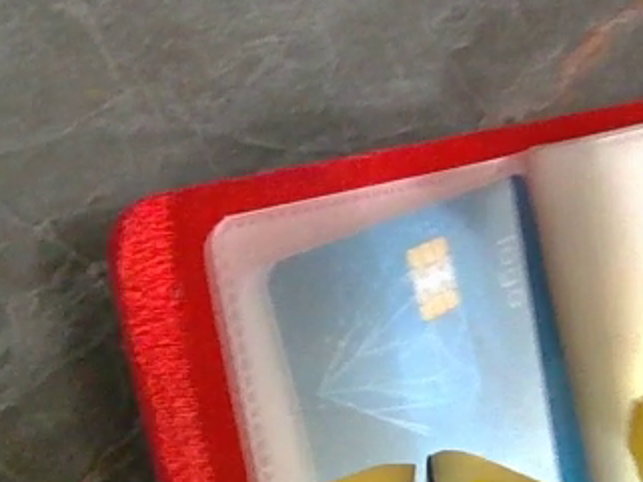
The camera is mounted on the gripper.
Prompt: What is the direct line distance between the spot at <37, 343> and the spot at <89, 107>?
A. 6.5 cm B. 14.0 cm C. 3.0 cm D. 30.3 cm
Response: C

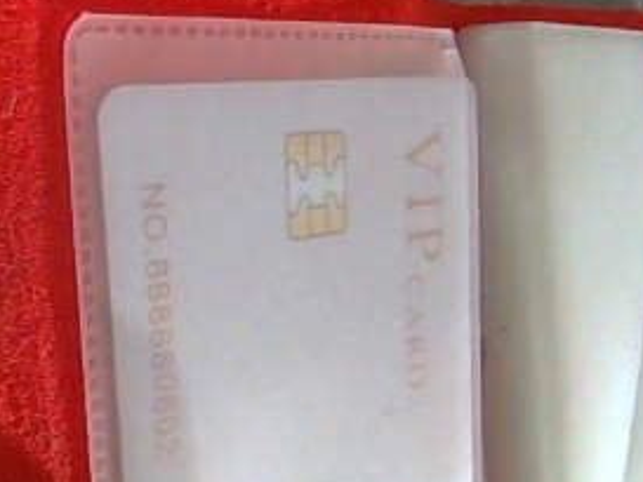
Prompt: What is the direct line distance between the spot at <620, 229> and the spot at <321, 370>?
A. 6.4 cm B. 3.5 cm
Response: A

